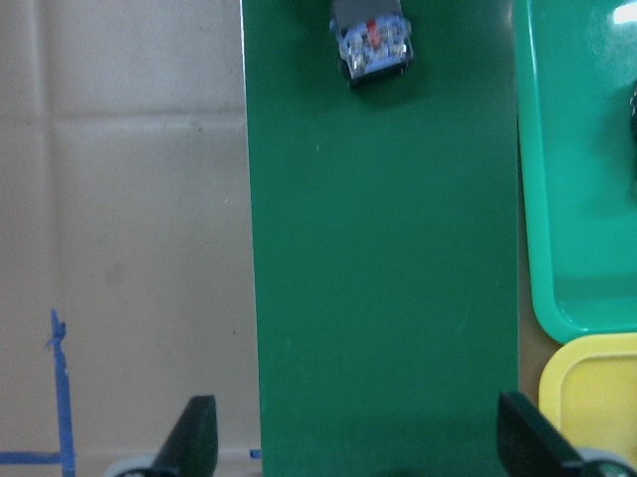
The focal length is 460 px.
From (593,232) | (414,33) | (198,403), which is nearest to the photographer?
(198,403)

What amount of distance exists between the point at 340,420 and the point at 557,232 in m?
0.197

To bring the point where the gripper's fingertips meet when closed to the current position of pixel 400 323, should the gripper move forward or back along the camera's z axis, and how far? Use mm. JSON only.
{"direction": "forward", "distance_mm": 102}

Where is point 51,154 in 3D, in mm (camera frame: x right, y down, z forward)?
(-197, -58, 331)

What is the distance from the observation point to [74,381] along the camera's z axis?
34.2cm

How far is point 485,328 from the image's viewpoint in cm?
26.1

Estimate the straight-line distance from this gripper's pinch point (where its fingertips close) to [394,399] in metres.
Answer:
0.114

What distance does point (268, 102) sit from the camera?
9.94 inches

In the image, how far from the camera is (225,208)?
1.084ft

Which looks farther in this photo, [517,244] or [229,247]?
[229,247]

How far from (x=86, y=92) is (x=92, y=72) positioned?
0.050 ft

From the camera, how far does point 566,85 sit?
31.5 cm

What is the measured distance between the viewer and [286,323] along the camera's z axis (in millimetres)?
262

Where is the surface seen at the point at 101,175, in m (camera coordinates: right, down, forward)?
(-0.161, -0.043, 0.331)

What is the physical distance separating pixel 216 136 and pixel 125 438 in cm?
23.5

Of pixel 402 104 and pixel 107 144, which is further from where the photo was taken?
pixel 107 144

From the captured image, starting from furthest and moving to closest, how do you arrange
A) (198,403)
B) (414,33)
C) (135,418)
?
(135,418), (414,33), (198,403)

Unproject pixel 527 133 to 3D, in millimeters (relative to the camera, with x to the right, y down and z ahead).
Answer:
(130, -65, 295)

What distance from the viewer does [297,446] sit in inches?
10.50

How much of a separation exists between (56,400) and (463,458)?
0.292m

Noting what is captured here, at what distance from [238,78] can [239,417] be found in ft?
0.811

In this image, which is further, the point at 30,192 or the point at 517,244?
the point at 30,192

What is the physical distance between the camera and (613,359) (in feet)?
1.069

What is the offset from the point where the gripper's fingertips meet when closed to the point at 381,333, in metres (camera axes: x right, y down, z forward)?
(0.022, -0.004, 0.102)

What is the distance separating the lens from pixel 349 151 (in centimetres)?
25.4

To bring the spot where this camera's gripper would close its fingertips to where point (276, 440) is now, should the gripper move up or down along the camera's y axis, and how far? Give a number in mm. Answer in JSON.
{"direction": "down", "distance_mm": 59}

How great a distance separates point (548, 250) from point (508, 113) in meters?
0.102
